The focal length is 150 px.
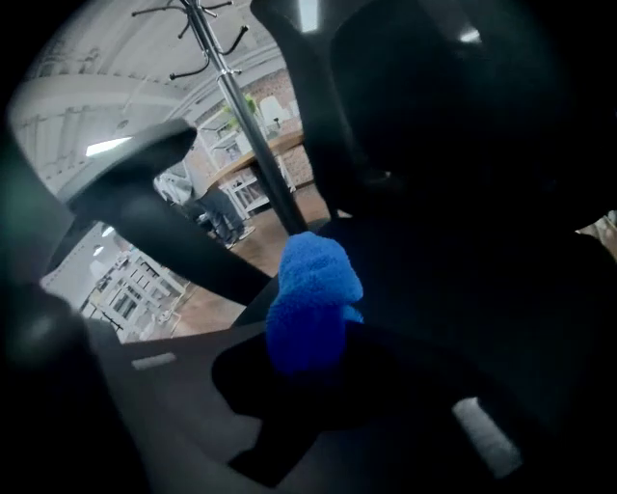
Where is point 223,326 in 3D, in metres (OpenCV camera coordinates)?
(-0.617, 0.576, 0.868)

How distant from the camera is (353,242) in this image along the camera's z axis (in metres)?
0.19

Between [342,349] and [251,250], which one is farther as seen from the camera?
[251,250]

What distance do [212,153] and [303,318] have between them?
123.37 inches

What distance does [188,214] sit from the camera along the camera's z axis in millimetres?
1662

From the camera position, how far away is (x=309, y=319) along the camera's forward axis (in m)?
0.07

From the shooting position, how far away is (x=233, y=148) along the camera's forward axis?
2.36 meters

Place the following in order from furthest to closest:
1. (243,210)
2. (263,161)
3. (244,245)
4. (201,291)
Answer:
(243,210) > (244,245) > (201,291) > (263,161)

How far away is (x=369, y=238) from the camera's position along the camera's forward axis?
18.8cm

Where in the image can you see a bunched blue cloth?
(311, 299)

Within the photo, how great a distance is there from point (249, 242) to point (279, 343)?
186.8cm

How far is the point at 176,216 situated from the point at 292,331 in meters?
0.16

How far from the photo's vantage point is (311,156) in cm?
18.7

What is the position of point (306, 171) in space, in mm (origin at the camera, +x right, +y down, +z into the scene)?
(-79, -1400, 2587)

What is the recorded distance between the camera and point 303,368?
0.06 meters

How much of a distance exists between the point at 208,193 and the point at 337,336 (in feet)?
6.22

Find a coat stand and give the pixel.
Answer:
[235,87]

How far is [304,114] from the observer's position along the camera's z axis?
0.470 feet
